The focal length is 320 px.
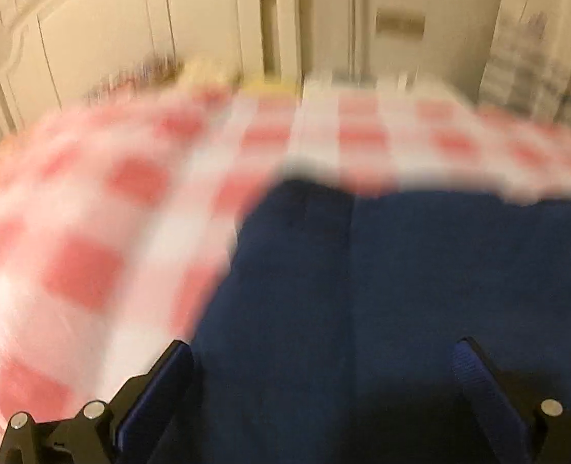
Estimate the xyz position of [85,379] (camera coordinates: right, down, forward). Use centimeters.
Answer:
(-13.6, 9.2, 16.3)

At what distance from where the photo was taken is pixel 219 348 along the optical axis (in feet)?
0.336

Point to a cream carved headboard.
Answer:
[110,16]

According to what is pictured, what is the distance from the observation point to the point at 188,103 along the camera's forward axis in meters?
0.396

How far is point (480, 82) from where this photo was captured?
959 millimetres

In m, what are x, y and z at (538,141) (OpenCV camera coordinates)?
(0.365, -0.145, 0.345)

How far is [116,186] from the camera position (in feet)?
0.883

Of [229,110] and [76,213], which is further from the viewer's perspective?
[229,110]

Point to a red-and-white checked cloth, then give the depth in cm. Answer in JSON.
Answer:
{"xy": [69, 235], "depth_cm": 21.9}

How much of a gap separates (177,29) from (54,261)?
104.4 cm

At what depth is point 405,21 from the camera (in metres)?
0.864

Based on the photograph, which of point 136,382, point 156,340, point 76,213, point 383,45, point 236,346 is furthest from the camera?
point 383,45

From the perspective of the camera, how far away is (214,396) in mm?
90

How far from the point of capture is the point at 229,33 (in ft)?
3.020

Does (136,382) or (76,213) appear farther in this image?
(76,213)

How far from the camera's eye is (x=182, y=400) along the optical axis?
0.292ft

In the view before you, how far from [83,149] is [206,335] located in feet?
0.982

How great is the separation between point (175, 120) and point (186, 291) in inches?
9.62

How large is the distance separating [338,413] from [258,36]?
1109mm
